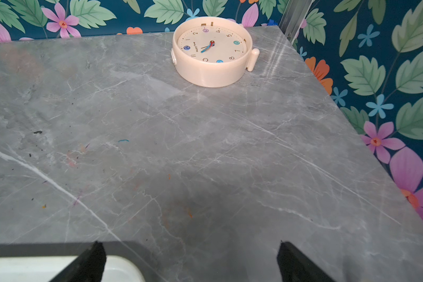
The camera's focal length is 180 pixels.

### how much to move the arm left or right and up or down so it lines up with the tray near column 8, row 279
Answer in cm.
15.0cm left / 6.9cm down

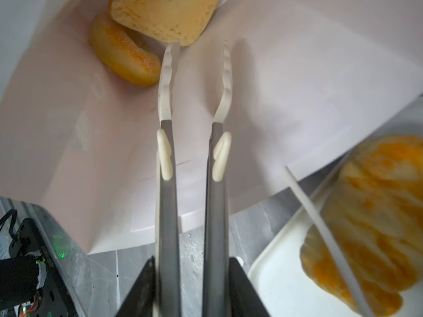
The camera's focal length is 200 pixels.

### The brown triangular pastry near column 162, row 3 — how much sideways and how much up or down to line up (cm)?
2.2cm left / 11.5cm up

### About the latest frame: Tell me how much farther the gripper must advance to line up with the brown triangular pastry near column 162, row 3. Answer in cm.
15.2cm

